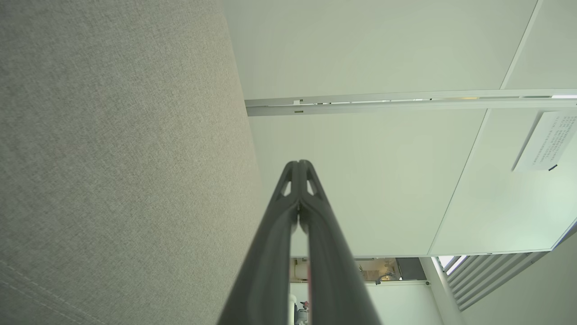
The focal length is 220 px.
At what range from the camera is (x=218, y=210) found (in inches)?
13.78

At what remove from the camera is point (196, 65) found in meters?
0.29

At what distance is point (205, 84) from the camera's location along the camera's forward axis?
312 mm

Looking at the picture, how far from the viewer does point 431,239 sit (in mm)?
1336

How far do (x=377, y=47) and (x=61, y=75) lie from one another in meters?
0.79

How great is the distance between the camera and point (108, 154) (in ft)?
0.57

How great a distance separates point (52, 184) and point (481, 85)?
109.6cm

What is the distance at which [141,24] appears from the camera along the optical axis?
0.648 feet

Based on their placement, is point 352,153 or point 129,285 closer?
point 129,285

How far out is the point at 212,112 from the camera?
336 millimetres

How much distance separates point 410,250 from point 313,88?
1263mm

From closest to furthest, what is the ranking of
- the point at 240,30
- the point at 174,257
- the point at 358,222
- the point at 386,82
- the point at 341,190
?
the point at 174,257, the point at 240,30, the point at 386,82, the point at 341,190, the point at 358,222

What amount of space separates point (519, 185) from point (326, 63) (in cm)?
114.9

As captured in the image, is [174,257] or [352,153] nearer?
[174,257]

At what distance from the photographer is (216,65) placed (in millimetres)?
353

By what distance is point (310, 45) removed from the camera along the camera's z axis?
2.392 feet

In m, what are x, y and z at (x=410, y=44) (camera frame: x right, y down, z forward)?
(0.398, -0.359, 0.711)

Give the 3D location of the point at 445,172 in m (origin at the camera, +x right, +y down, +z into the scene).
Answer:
(0.732, 0.085, 1.017)

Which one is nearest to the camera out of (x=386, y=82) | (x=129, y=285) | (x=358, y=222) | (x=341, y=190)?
(x=129, y=285)

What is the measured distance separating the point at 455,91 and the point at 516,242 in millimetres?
1193

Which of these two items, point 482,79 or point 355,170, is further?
point 355,170

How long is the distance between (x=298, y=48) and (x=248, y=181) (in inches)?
19.32

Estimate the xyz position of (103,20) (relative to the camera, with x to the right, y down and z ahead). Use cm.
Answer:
(-14.2, -10.2, 16.2)
